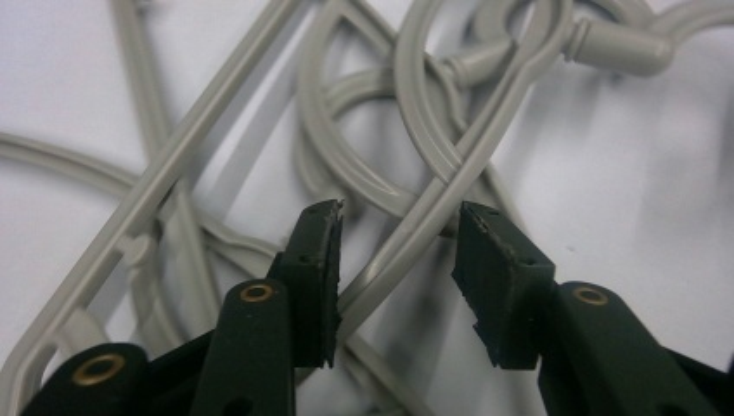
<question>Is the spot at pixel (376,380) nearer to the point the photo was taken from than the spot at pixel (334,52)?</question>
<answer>yes</answer>
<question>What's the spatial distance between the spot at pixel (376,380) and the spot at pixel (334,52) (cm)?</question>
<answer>12.9</answer>
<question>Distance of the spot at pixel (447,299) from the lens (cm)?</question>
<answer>12.2</answer>
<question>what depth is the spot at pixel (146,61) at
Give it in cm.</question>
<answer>17.0</answer>
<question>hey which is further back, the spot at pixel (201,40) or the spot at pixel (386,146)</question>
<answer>spot at pixel (201,40)</answer>
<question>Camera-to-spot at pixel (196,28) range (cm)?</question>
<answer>17.7</answer>
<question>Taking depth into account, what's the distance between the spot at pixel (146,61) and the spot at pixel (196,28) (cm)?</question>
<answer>2.8</answer>
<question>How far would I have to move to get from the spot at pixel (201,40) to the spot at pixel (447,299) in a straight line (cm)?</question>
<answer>15.7</answer>
